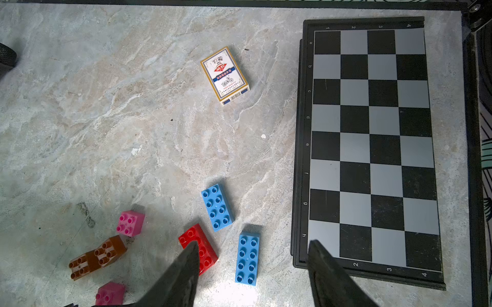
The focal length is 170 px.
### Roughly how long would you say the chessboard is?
13.6 in.

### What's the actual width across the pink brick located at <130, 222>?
1.5 in.

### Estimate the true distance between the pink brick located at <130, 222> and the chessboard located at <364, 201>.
14.2 in.

